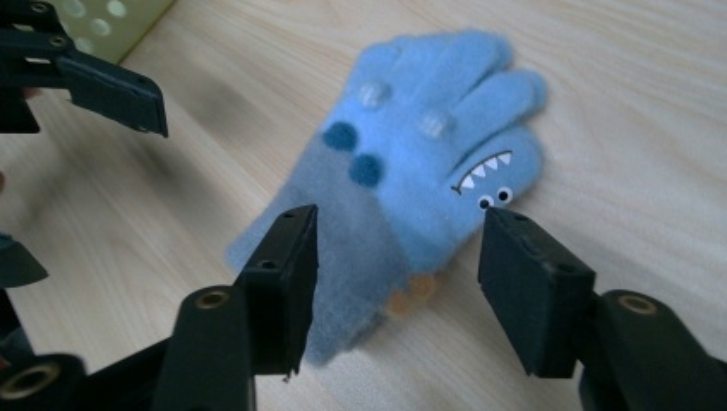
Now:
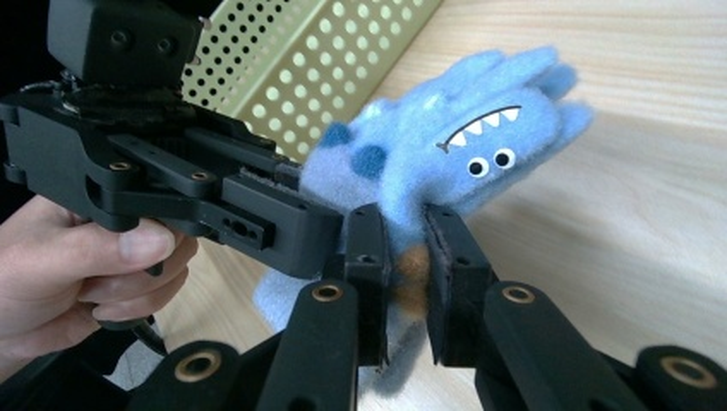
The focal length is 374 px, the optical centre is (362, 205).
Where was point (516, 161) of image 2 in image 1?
moved
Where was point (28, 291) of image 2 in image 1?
out of view
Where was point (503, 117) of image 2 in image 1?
moved
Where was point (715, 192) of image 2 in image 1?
[558, 69]
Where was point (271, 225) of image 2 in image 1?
moved
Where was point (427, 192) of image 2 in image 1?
moved
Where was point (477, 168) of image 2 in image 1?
moved
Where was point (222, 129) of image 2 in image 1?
moved
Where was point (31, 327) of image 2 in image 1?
out of view
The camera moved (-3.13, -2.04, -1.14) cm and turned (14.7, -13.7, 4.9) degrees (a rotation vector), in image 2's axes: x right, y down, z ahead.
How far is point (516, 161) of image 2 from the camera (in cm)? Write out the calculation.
In image 1: it moved, so can't triangulate
Depth ≈ 9.1 cm
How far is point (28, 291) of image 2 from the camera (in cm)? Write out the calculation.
In image 1: out of view, so can't triangulate
Depth ≈ 14.4 cm
